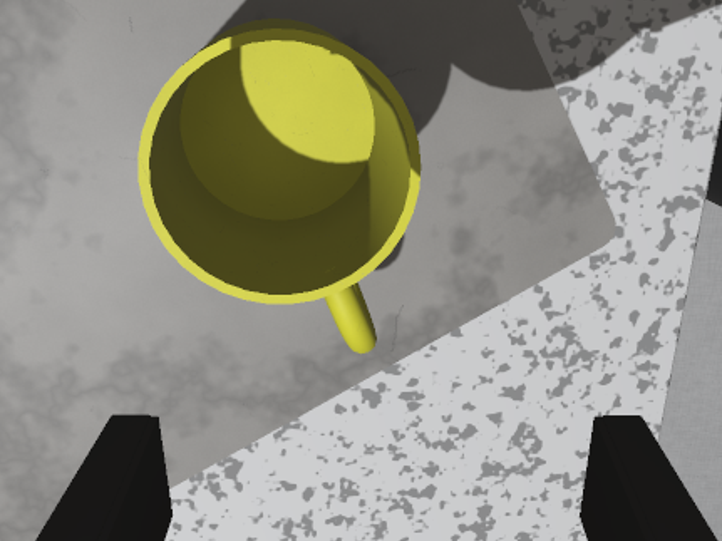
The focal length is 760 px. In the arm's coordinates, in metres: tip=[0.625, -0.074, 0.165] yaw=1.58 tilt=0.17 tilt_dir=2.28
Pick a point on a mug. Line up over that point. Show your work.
Mug: pixel (282, 170)
Spot straight below the gripper: (311, 182)
Offset right in the picture ~ -0.011 m
Offset up in the picture ~ 0.005 m
Picture right, in the arm's axes = (cos(yaw), sin(yaw)) = (cos(1.58), sin(1.58)) = (-0.009, 1.000)
Picture up, in the arm's axes = (-sin(yaw), cos(yaw)) = (-1.000, -0.009)
Move = offset right * picture right + offset up * picture up = -0.011 * (-0.009, 1.000) + 0.005 * (-1.000, -0.009) = (-0.005, -0.011) m
Goal = tip + move = (0.625, -0.074) + (-0.005, -0.011) = (0.620, -0.085) m
Distance to move = sqrt((-0.005)**2 + (-0.011)**2) = 0.012 m
Lined up already (within 0.02 m)? 0.012 < 0.02, so yes
